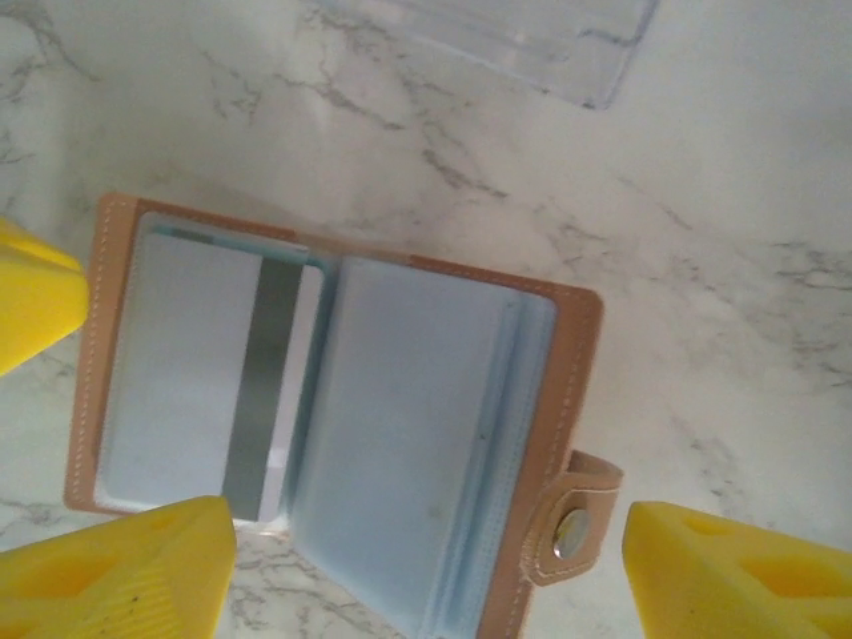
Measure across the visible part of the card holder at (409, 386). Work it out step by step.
Real size ≈ 16.1 cm
Edges: (79, 377), (616, 487)
Apparent size = √((616 − 79)² + (487 − 377)²) = 548 px
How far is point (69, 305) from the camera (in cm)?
14.0
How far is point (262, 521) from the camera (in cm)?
16.4
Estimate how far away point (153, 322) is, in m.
0.156
